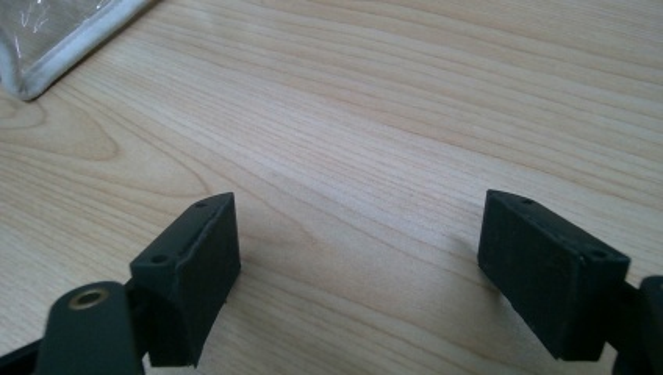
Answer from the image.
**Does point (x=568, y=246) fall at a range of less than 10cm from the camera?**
Yes.

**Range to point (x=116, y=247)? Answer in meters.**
0.107m.

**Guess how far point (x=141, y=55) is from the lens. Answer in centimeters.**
15.2cm.

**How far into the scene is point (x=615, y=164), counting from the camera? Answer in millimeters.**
122mm.

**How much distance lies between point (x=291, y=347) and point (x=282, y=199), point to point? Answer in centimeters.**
4.6cm.

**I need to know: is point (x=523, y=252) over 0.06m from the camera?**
Yes.

